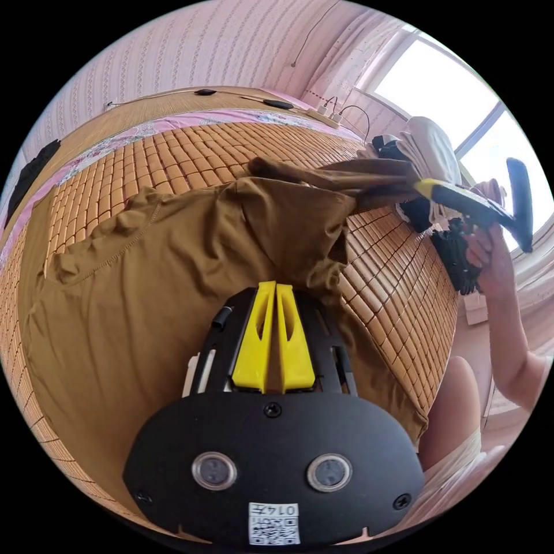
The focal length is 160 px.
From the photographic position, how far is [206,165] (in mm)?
223

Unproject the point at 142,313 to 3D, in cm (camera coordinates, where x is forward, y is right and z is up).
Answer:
(12.8, -13.9, -3.1)

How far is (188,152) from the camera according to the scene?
22.3cm

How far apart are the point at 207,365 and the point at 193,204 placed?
20.7cm

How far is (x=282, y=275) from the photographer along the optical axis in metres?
0.195

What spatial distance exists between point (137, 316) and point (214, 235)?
5.01 inches

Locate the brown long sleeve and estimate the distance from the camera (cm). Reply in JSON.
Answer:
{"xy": [144, 300], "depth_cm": 13.3}

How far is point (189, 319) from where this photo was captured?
0.144 metres

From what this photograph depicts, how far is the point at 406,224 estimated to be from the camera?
1.289 feet

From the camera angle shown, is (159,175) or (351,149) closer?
(159,175)

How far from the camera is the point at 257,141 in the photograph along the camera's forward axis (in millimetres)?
303

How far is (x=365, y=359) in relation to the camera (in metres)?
0.185

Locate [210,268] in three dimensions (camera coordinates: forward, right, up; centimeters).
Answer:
(16.9, -7.5, 1.6)

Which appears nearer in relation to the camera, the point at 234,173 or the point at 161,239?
the point at 161,239

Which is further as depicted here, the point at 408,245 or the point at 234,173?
the point at 408,245

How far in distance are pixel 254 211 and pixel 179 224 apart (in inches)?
3.87

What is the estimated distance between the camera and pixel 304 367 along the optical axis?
6.5 centimetres

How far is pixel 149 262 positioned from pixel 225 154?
25.5 centimetres
